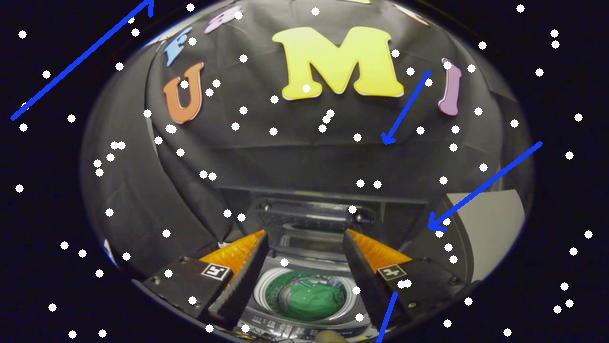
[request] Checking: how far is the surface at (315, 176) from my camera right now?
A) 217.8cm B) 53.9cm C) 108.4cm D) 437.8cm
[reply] B
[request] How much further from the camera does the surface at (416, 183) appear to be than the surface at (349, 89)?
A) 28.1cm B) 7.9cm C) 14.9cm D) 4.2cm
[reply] C
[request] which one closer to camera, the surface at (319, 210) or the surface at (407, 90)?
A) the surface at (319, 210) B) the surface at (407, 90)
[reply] A
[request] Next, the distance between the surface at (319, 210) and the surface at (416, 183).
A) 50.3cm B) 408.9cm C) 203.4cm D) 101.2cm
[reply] A
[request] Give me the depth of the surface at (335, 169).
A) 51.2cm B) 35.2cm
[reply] A
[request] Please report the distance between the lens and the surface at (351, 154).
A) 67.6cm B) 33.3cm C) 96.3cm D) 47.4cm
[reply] D
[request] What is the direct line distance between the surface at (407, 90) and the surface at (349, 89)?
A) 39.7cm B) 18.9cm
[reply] B
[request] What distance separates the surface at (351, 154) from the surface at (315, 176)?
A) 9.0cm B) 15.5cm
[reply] B
